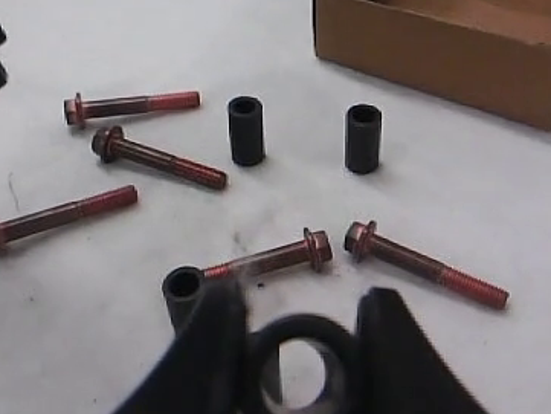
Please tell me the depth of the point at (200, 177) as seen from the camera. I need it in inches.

14.3in.

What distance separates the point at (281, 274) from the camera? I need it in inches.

About 13.0in from the camera.

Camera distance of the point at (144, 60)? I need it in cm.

Roughly 44.1cm from the viewpoint.

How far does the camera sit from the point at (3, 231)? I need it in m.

It's about 0.341m away.

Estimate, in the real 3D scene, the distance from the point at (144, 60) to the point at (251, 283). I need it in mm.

Close to 180mm.

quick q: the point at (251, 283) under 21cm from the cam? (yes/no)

no

